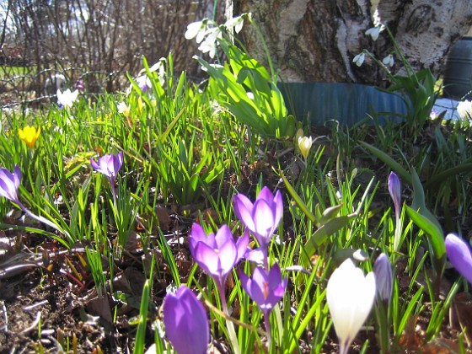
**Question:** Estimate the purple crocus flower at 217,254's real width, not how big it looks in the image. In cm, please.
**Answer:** It measures about 4.1cm.

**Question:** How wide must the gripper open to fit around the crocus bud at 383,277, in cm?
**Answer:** The crocus bud at 383,277: about 1.3cm.

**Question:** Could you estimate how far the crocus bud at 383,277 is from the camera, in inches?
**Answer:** The camera is 22.1in from the crocus bud at 383,277.

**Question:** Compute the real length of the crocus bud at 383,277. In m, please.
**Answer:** About 0.039m, I think.

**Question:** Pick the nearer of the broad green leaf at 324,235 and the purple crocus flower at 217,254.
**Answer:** I'd say the purple crocus flower.

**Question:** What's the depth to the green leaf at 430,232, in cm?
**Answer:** Maybe 62.1cm.

